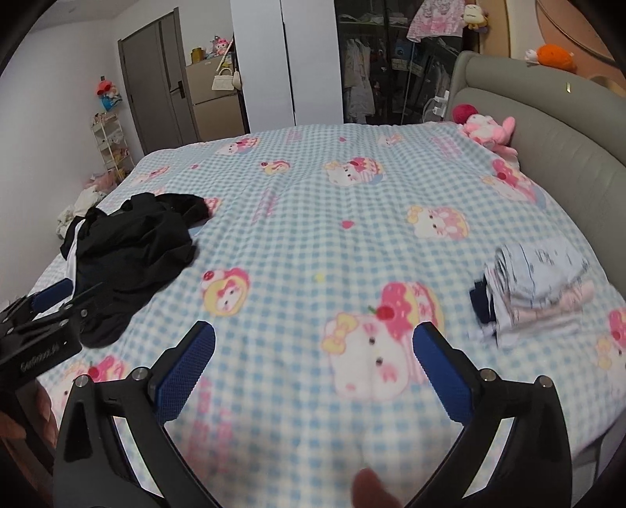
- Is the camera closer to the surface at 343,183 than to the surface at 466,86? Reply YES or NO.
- YES.
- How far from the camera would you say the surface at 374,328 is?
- Around 36.2 centimetres.
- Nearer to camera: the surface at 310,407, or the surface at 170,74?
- The surface at 310,407.
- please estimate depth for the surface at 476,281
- Around 37.6 centimetres.
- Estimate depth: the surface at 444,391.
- Around 6.8 centimetres.
